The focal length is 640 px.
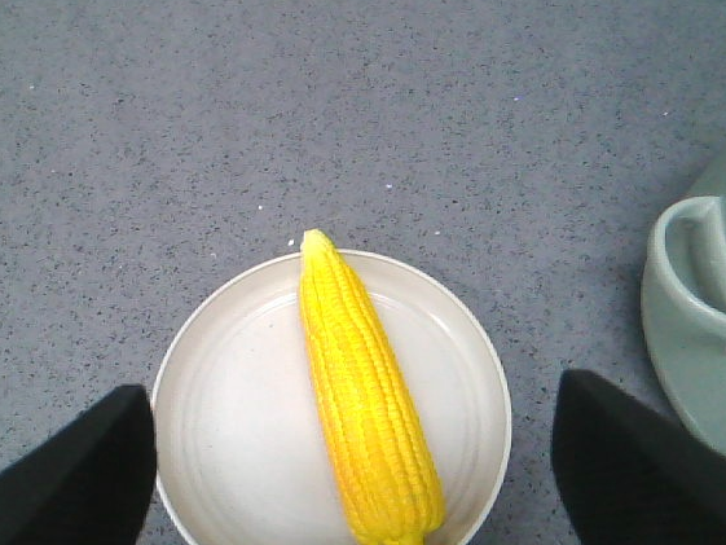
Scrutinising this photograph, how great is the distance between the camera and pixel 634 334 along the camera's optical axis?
0.407m

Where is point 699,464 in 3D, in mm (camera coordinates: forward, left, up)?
(87, -44, -25)

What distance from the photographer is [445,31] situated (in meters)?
0.557

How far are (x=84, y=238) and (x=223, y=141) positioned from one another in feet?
0.403

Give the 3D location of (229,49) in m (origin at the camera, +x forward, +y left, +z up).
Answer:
(0.543, 0.113, 0.189)

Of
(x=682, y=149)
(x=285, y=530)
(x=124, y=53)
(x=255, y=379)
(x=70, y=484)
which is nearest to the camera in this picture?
(x=70, y=484)

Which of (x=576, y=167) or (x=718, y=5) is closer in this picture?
(x=576, y=167)

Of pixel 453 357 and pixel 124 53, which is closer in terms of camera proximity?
pixel 453 357

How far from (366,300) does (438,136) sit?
0.183 m

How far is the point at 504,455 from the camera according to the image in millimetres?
340

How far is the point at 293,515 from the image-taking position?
1.115 ft

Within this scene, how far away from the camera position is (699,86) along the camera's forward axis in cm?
51.8

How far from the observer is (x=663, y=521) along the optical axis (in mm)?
87

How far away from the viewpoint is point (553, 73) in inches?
20.83

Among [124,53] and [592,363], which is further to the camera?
[124,53]

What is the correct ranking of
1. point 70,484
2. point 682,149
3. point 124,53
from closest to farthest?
point 70,484 < point 682,149 < point 124,53

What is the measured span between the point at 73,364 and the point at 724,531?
38.9cm

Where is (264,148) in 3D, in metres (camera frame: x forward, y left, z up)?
(0.485, 0.074, 0.094)

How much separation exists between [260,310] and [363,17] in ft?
1.007

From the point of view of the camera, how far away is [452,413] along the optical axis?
369 millimetres

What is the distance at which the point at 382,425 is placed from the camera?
0.322 metres

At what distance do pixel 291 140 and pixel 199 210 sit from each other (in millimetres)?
90

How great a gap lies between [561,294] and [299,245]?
17.6 cm
